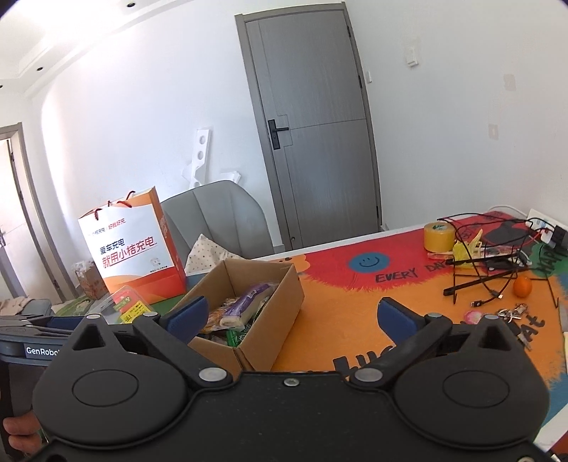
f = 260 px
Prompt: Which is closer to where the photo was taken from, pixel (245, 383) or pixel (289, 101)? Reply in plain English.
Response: Pixel (245, 383).

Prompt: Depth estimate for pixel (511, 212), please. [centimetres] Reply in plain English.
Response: I'd say 63.4 cm.

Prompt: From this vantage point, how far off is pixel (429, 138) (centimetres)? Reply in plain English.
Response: Roughly 111.3 cm from the viewpoint.

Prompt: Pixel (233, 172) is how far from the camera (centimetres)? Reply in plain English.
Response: Maybe 195.6 cm.

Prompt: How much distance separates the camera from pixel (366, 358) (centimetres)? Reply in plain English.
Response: 34.8 cm.

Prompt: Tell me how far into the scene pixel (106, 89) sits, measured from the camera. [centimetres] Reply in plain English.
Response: 159.8 cm or so.

